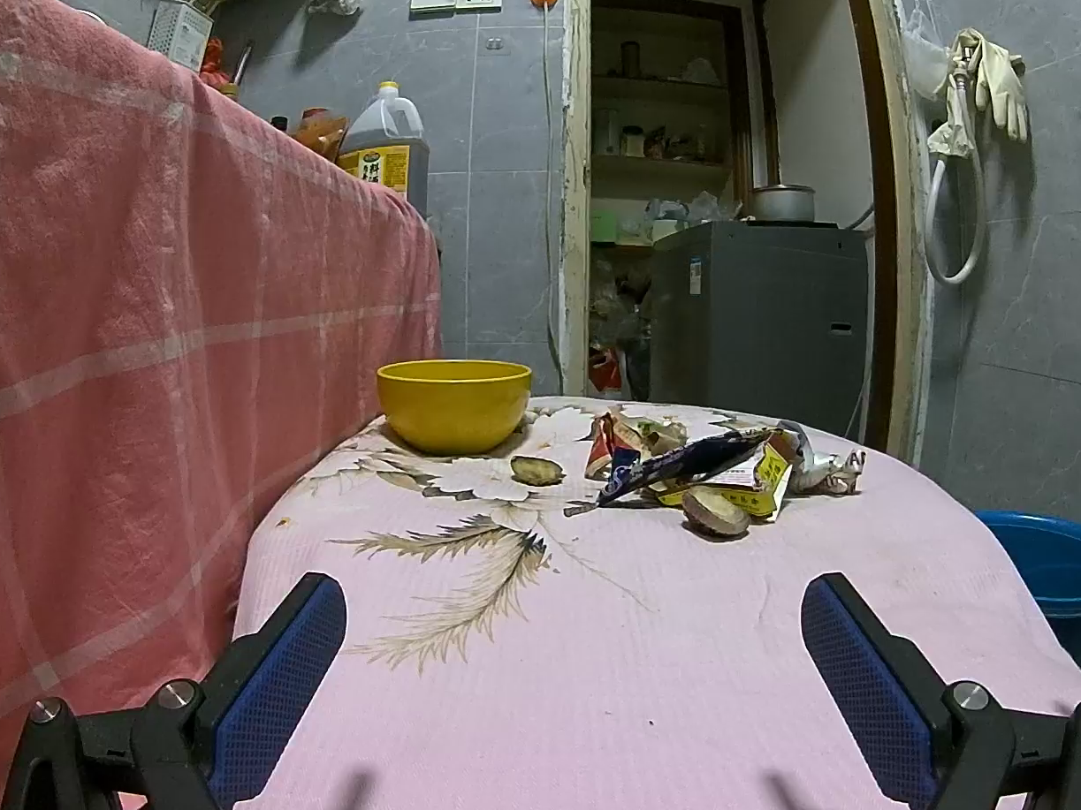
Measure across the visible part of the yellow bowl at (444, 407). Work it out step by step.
True span ≈ 11.8 cm
Edge pixels: (382, 407), (524, 407)
Span in the image = 524 − 382 = 142 px
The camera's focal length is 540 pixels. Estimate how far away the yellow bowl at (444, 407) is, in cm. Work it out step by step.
Distance = focal length × true span ÷ span in the image = 540 × 11.8 ÷ 142 = 44.9 cm
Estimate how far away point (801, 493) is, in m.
0.333
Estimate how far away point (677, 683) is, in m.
0.163
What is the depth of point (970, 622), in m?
0.179
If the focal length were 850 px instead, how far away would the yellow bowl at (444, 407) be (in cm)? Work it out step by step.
Distance = focal length × true span ÷ span in the image = 850 × 11.8 ÷ 142 = 70.6 cm
